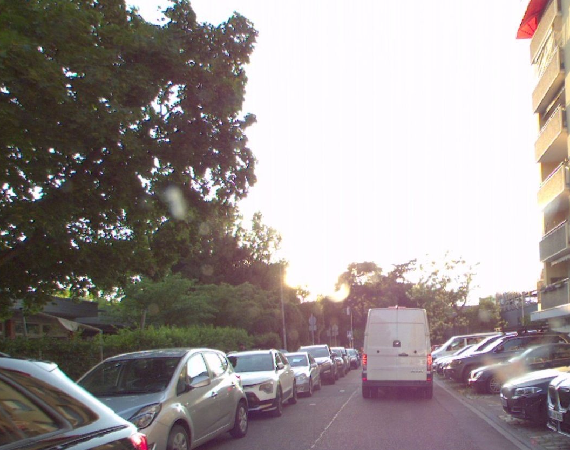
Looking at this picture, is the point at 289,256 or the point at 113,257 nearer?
the point at 113,257

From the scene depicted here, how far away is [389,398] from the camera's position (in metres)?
13.9

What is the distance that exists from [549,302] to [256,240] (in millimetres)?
47174

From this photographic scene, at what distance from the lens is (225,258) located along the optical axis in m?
50.2

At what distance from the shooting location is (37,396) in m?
2.54

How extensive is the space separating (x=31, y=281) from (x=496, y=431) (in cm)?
1153

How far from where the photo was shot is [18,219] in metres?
10.2

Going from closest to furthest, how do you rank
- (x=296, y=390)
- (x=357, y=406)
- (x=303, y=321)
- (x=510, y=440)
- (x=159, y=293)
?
(x=510, y=440)
(x=357, y=406)
(x=296, y=390)
(x=159, y=293)
(x=303, y=321)

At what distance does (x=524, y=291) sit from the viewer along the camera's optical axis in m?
64.0

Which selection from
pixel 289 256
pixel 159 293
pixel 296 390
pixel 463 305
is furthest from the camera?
pixel 289 256

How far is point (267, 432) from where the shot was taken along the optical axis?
9116 mm

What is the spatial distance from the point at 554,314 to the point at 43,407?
25.8 meters

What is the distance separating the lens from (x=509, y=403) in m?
8.43

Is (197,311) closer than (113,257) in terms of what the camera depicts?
No

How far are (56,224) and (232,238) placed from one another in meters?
39.6

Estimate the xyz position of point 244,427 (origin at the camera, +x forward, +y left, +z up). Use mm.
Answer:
(8985, 720, -3481)

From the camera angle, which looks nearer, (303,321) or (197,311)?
(197,311)

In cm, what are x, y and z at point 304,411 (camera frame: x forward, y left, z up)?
(1199, -45, -431)

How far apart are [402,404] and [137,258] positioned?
361 inches

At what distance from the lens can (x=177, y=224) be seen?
14.4 metres

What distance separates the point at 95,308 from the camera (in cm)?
2677

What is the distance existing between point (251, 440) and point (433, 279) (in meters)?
54.4

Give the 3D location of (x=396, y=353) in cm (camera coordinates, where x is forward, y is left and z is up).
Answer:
(1343, -298, -331)
